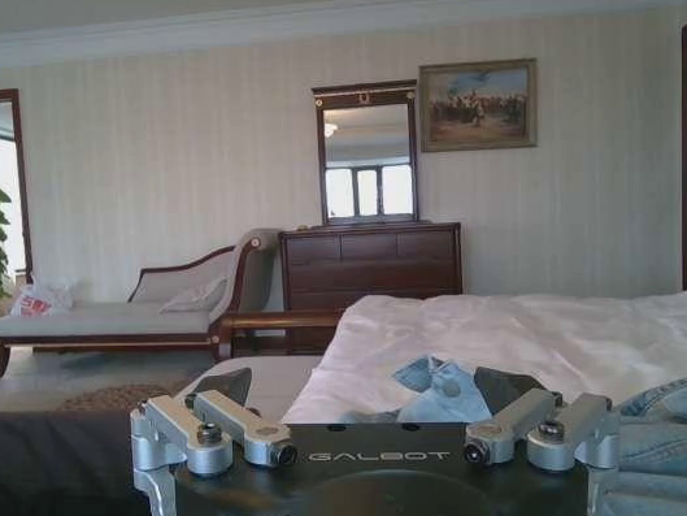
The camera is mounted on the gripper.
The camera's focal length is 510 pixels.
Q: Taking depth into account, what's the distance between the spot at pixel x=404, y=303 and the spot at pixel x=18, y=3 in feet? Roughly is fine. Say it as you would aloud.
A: Eleven feet
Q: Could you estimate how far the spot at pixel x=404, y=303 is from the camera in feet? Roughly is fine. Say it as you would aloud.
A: Five feet
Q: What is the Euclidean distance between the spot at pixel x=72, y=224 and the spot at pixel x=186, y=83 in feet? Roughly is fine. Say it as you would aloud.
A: Five feet
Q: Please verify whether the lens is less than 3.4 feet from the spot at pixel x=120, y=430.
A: Yes
